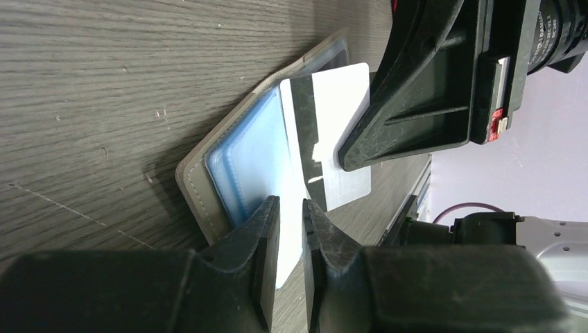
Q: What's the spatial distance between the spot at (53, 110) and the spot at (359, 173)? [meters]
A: 0.154m
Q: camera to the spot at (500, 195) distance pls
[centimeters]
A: 63.8cm
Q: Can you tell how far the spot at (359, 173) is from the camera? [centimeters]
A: 18.9cm
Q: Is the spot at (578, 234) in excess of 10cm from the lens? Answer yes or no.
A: yes
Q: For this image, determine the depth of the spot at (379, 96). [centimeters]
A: 17.1cm
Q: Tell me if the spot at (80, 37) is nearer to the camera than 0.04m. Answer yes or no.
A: no
